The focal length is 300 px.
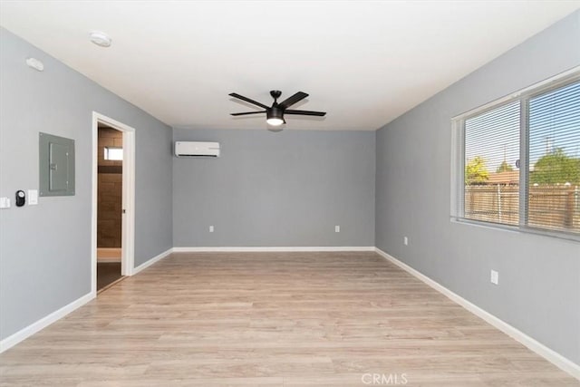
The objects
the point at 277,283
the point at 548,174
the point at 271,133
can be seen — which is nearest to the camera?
the point at 548,174

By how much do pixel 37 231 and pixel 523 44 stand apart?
4349mm

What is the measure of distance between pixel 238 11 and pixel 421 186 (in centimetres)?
325

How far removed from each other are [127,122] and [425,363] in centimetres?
437

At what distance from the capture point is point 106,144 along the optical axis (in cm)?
534

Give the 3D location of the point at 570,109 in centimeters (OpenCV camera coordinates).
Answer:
(198, -59, 210)

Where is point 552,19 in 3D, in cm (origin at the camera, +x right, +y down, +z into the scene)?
(184, -122, 209)

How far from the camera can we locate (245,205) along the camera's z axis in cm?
604

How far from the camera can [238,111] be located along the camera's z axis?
464cm

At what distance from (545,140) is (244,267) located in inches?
158

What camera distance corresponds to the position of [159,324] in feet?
9.00

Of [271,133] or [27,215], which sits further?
[271,133]

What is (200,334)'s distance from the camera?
2537 millimetres

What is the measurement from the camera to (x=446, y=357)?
2209mm

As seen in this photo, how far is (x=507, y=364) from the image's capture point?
212 cm

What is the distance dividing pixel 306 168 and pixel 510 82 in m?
3.87

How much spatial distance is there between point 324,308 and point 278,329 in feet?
2.17

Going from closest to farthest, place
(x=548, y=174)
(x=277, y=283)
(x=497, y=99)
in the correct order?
(x=548, y=174) < (x=497, y=99) < (x=277, y=283)

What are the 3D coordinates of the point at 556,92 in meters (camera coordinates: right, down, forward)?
(1.97, -0.74, 2.20)

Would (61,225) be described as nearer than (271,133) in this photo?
Yes

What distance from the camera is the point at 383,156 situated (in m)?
5.69

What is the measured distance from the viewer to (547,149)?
7.45ft

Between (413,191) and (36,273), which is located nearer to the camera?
(36,273)
